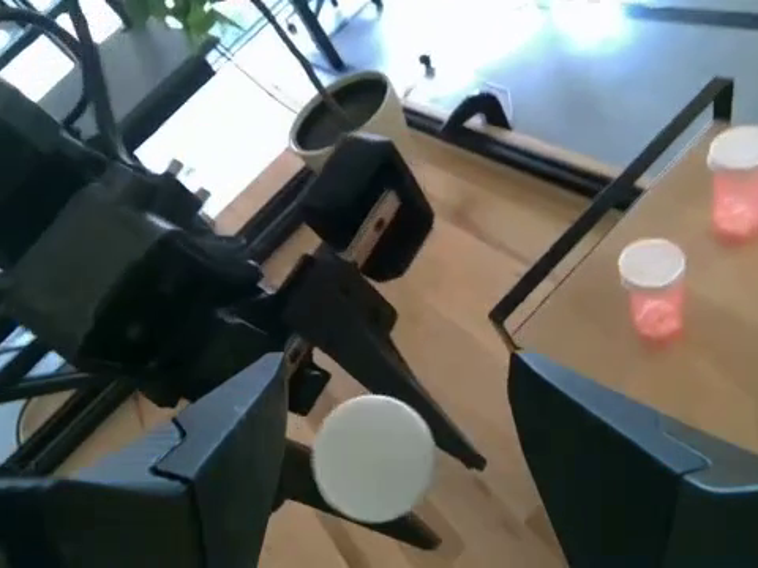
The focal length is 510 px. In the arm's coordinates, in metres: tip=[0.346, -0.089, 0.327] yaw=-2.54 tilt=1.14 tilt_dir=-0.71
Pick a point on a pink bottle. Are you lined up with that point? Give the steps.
Pink bottle: pixel (746, 147)
Going straight down, the gripper lands at: (578, 556)
Offset right in the picture ≈ 0.128 m
Offset up in the picture ≈ 0.148 m
Picture right, in the arm's axes = (cos(yaw), sin(yaw)) = (cos(-2.54), sin(-2.54)) = (-0.824, -0.566)
Picture up, in the arm's axes = (-sin(yaw), cos(yaw)) = (0.566, -0.824)
Move = offset right × picture right + offset up × picture up = 0.128 × (-0.824, -0.566) + 0.148 × (0.566, -0.824) = (-0.022, -0.194) m
New position = tip + move = (0.346, -0.089) + (-0.022, -0.194) = (0.324, -0.283) m
Distance to move = √((-0.022)² + (-0.194)²) = 0.195 m
Lined up (within 0.02 m)? 0.195 ≥ 0.02, so no
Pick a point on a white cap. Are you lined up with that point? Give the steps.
White cap: pixel (373, 448)
Going straight down, the gripper lands at: (578, 556)
Offset right in the picture ≈ -0.007 m
Offset up in the picture ≈ -0.016 m, ignoring height (the point only appears above the landing spot because of the viewpoint)
Picture right, in the arm's axes = (cos(yaw), sin(yaw)) = (cos(-2.54), sin(-2.54)) = (-0.824, -0.566)
Picture up, in the arm's axes = (-sin(yaw), cos(yaw)) = (0.566, -0.824)
Move = offset right × picture right + offset up × picture up = -0.007 × (-0.824, -0.566) + (-0.016) × (0.566, -0.824) = (-0.003, 0.017) m
New position = tip + move = (0.346, -0.089) + (-0.003, 0.017) = (0.343, -0.072) m
Distance to move = √((-0.003)² + 0.017²) = 0.017 m
Lined up (within 0.02 m)? 0.017 < 0.02, so yes
